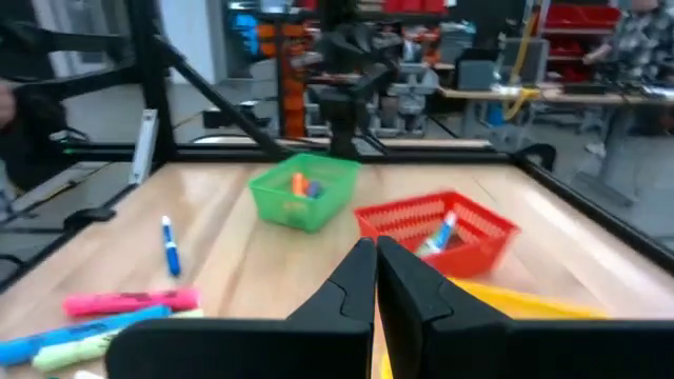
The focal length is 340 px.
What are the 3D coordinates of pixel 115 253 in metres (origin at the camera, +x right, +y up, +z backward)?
(-0.267, -0.074, -0.401)

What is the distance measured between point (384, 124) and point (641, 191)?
80.48 inches

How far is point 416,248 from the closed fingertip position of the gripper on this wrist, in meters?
0.325

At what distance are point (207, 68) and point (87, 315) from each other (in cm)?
496.0

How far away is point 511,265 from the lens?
39.6 centimetres

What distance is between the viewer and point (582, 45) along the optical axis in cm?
338.4

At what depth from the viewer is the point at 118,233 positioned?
441 millimetres

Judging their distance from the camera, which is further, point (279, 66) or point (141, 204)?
point (279, 66)

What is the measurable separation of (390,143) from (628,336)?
2.518 feet

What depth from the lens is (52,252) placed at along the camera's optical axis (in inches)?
15.77

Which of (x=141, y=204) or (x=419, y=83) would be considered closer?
(x=141, y=204)

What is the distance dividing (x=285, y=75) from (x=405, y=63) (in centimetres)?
88.9

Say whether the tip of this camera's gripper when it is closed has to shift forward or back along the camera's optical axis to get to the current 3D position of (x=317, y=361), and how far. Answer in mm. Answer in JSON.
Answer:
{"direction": "back", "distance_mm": 75}

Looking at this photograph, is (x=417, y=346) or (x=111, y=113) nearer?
(x=417, y=346)

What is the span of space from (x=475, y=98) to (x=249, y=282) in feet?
6.692

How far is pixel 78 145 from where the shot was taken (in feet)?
2.272

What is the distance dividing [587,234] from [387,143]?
1.416 ft

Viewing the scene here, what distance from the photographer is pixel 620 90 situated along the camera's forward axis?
2140 mm

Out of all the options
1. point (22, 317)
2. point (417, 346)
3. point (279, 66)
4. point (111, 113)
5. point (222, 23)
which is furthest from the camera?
point (222, 23)

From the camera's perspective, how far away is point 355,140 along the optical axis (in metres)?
0.737

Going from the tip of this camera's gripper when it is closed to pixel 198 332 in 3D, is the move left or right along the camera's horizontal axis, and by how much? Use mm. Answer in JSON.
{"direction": "left", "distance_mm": 25}

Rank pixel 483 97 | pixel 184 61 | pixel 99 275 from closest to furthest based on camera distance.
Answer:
pixel 99 275 < pixel 184 61 < pixel 483 97

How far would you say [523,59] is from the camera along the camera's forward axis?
8.967 feet

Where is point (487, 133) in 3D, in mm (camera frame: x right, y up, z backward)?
(1552, 606, -3562)

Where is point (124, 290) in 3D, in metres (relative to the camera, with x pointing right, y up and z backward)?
(-0.221, -0.102, -0.346)

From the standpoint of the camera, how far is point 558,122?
13.551 ft

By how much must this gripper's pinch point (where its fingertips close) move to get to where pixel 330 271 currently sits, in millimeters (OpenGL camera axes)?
(-21, -72, -274)
